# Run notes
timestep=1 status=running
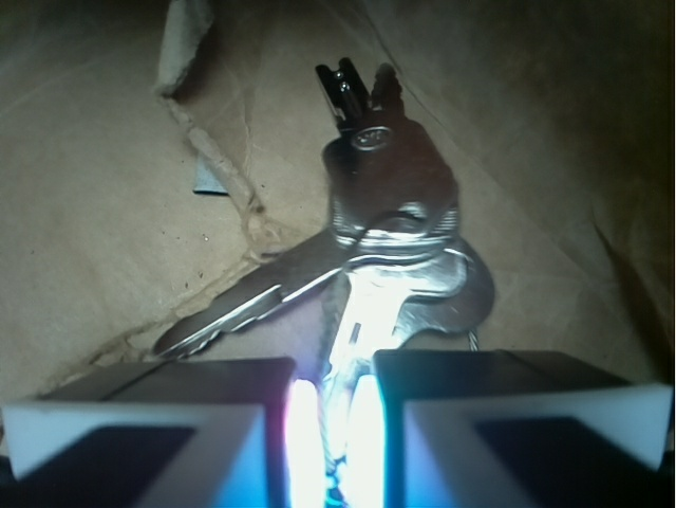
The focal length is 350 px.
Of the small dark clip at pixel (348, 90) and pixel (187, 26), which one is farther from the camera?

the small dark clip at pixel (348, 90)

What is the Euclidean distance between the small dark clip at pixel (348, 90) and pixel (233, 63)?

1.1 inches

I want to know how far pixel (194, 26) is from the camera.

2.6 inches

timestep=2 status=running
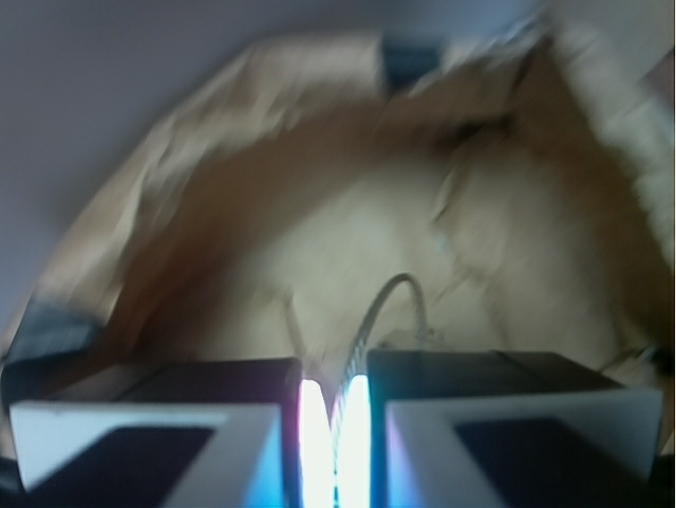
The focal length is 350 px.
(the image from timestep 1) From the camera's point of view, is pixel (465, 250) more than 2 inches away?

yes

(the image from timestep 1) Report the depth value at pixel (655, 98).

2.5 inches

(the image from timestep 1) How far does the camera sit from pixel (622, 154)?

2.9 inches

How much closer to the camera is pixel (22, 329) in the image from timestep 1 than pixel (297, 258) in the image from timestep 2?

5.4 inches

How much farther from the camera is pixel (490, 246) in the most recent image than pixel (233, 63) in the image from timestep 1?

4.1 inches

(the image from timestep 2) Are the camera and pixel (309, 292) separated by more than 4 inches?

yes

